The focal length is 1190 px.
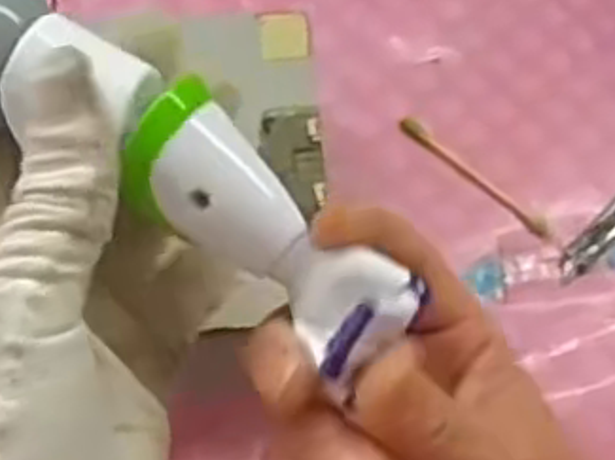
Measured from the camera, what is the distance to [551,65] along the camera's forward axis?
19.32 inches

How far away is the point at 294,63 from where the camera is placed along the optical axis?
42.3 cm

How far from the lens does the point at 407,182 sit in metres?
0.466

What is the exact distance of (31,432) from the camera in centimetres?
24.4

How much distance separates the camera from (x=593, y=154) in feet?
1.537

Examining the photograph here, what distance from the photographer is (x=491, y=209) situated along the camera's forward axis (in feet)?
1.503

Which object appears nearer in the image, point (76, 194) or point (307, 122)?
point (76, 194)

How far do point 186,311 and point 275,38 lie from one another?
0.151m

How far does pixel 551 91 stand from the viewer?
48.5 cm

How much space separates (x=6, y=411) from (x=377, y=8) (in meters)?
0.303

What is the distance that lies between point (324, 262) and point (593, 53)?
10.32 inches

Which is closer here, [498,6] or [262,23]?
[262,23]

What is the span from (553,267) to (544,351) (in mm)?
34

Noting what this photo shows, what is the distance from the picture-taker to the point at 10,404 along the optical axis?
0.790 feet

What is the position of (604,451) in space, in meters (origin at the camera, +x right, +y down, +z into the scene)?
(0.102, 0.076, 0.411)

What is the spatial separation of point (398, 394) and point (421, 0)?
0.273m

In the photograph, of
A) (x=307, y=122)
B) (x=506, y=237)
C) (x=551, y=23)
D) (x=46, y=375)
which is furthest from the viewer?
(x=551, y=23)

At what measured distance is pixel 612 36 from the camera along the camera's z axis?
50.2cm

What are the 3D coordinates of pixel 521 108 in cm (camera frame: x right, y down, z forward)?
(8.5, -4.8, 48.1)

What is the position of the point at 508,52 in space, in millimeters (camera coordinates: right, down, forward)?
(81, -72, 493)

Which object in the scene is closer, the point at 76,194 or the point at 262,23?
the point at 76,194

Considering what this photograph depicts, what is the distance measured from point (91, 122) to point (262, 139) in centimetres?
14.9

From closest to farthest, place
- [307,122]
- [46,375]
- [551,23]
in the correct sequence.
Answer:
[46,375] < [307,122] < [551,23]
